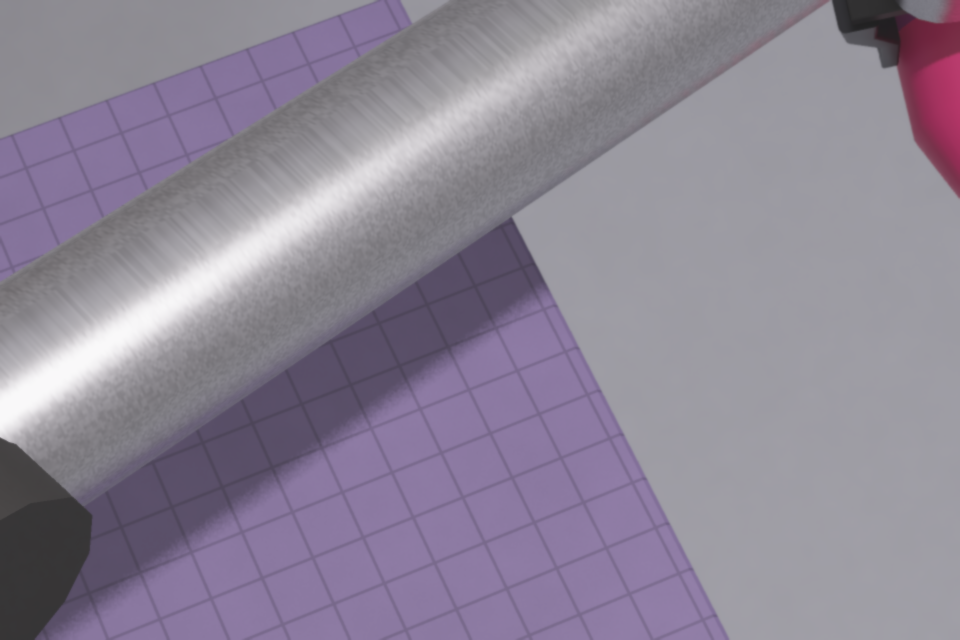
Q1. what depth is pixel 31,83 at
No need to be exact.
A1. About 2.19m.

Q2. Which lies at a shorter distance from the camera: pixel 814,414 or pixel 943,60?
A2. Pixel 943,60.

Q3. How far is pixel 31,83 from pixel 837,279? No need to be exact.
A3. About 0.60m.

